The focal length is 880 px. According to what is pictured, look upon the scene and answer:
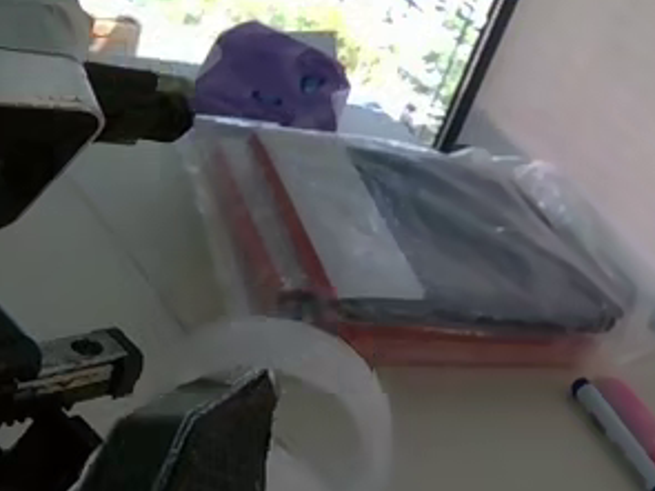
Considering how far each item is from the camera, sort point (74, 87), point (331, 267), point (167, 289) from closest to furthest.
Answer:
point (74, 87), point (331, 267), point (167, 289)

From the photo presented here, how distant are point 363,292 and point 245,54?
0.955ft

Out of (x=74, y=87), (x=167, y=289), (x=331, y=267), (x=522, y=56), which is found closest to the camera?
(x=74, y=87)

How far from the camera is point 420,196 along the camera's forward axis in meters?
0.559

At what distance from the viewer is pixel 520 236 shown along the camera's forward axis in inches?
22.73

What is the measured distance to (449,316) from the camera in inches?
19.35

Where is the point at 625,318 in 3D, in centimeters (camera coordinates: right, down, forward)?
(20.1, 4.8, 57.0)

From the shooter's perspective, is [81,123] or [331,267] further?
[331,267]

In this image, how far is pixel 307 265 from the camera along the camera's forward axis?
1.587 feet

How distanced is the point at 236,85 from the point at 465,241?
9.88 inches

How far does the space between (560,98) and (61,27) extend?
86.4 centimetres

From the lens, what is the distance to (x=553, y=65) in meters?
0.946

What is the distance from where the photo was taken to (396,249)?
1.670 ft

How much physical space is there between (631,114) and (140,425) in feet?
2.899

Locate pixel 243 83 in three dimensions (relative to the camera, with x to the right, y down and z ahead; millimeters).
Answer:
(-62, -123, 703)

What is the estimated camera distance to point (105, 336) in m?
0.183

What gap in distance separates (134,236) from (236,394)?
1.716 ft

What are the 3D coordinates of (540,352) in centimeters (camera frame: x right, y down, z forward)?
(14.1, 7.0, 56.2)

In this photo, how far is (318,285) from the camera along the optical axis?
0.471 m

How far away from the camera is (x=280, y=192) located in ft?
1.699

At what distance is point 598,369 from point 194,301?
28.6cm

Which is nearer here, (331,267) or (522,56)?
(331,267)
